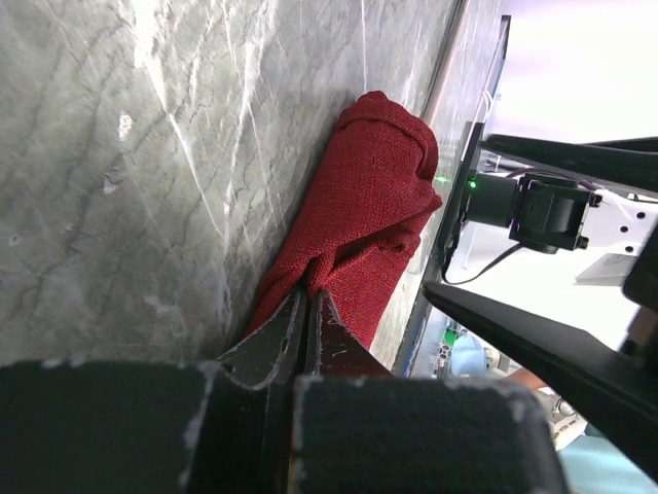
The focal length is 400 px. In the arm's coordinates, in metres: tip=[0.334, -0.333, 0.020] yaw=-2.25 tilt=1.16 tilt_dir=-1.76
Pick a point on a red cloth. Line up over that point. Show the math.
Red cloth: pixel (353, 239)
Spot straight below the gripper: (311, 297)
Gap right in the image: about 0.003 m
Gap up in the image: about 0.025 m
Image right, in the arm's axes = (cos(yaw), sin(yaw)) = (cos(-2.25), sin(-2.25)) = (-0.628, -0.778)
Image up, in the arm's axes = (-sin(yaw), cos(yaw)) = (0.778, -0.628)
Move = gap right * image right + gap up * image up = 0.003 * (-0.628, -0.778) + 0.025 * (0.778, -0.628) = (0.018, -0.018) m
Goal = tip + move = (0.334, -0.333) + (0.018, -0.018) = (0.352, -0.351) m
Distance to move = sqrt(0.018^2 + (-0.018)^2) = 0.025 m
Lined up before the move (within 0.02 m)? 0.025 >= 0.02, so no
